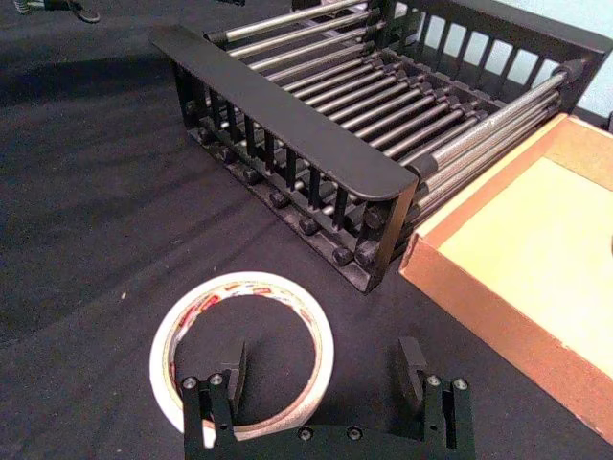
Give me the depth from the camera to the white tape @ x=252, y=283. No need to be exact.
about 9 in
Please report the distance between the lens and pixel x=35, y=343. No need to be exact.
about 8 in
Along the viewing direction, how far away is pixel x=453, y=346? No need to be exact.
about 8 in
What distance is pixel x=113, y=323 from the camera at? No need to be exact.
about 8 in
